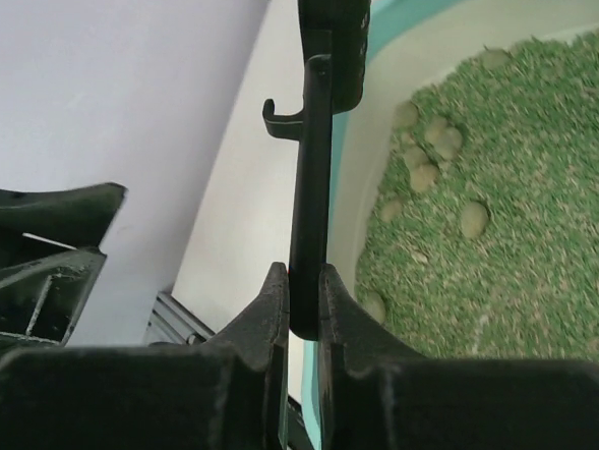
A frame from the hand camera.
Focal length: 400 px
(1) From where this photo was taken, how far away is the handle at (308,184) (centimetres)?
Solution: Looks like 14.7 cm.
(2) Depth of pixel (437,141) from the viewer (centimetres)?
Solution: I'd estimate 43.9 cm.
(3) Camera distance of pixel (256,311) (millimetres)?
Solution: About 101 mm from the camera.
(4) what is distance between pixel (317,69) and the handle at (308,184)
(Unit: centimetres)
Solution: Best guess: 5.3 cm.
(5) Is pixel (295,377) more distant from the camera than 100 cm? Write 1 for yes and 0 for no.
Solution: 0
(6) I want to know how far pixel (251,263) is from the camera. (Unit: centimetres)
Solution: Estimated at 67.6 cm.
